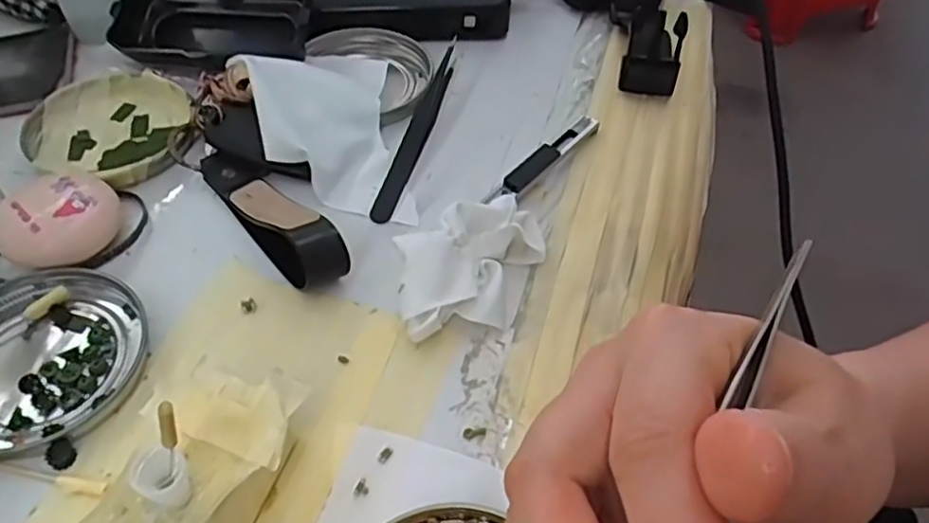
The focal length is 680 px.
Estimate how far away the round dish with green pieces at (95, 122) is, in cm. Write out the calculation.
Endpoints: (24, 122), (189, 122)
Actual size ≈ 8.3 cm
Size in the image = 189 − 24 = 165 px
Depth = focal length × actual size ÷ size in the image = 680 × 8.3 ÷ 165 = 34.2 cm
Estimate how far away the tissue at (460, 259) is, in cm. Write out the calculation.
Endpoints: (400, 279), (545, 256)
Actual size ≈ 6.1 cm
Size in the image = √((545 − 400)² + (279 − 256)²) = 147 px
Depth = focal length × actual size ÷ size in the image = 680 × 6.1 ÷ 147 = 28.2 cm
